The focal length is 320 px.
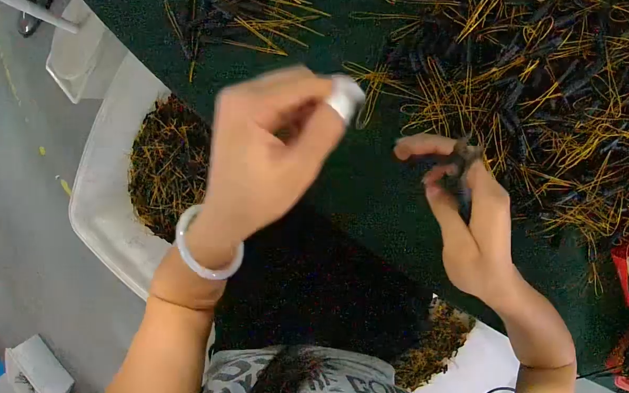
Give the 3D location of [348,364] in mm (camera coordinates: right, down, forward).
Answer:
(32, 211, 366)

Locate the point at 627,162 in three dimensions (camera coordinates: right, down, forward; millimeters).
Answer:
(339, -30, 229)

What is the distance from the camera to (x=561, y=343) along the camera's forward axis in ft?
0.843

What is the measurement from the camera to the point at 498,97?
27.4 cm

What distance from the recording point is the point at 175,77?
13.64 inches

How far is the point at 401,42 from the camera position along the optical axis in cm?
30.9

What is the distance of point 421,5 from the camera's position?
0.990 feet

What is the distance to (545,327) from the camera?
0.247 metres

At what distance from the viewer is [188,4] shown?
1.086 feet

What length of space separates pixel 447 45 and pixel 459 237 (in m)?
0.216

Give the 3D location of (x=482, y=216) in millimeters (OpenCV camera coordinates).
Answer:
(112, 15, 196)

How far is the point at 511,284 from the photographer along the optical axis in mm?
220

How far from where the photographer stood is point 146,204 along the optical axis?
1015 mm

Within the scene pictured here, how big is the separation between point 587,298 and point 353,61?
0.468 metres
